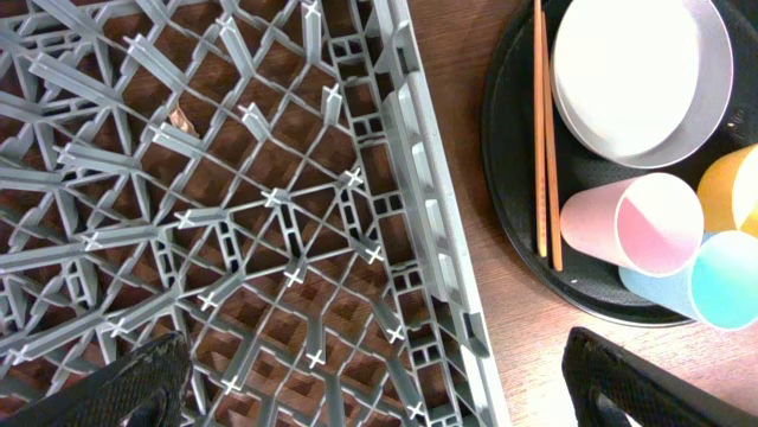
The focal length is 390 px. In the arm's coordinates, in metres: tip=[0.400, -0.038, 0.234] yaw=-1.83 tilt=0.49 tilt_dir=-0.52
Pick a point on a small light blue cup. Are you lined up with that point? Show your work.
Small light blue cup: pixel (708, 292)
Where the gripper would land: (340, 257)
Offset right in the image ≈ 0.300 m
Offset up in the image ≈ -0.024 m
Image right, in the arm's axes = (cos(yaw), sin(yaw)) = (cos(-1.83), sin(-1.83)) = (-0.256, -0.967)
Image up, in the arm's axes = (-sin(yaw), cos(yaw)) = (0.967, -0.256)
Move = offset right · image right + offset up · image up = 0.300 · (-0.256, -0.967) + (-0.024) · (0.967, -0.256) = (-0.100, -0.284) m
Goal = tip + move = (0.400, -0.038) + (-0.100, -0.284) = (0.300, -0.322) m
Length of the move = √((-0.100)² + (-0.284)²) = 0.301 m
Lined up (within 0.02 m)? 0.301 ≥ 0.02, so no
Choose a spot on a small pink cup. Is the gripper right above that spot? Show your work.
Small pink cup: pixel (630, 220)
Where the gripper would land: (340, 257)
Offset right in the image ≈ 0.228 m
Offset up in the image ≈ 0.035 m
Image right, in the arm's axes = (cos(yaw), sin(yaw)) = (cos(-1.83), sin(-1.83)) = (-0.256, -0.967)
Image up, in the arm's axes = (-sin(yaw), cos(yaw)) = (0.967, -0.256)
Move = offset right · image right + offset up · image up = 0.228 · (-0.256, -0.967) + 0.035 · (0.967, -0.256) = (-0.025, -0.229) m
Goal = tip + move = (0.400, -0.038) + (-0.025, -0.229) = (0.375, -0.267) m
Length of the move = √((-0.025)² + (-0.229)²) = 0.230 m
Lined up (within 0.02 m)? 0.230 ≥ 0.02, so no
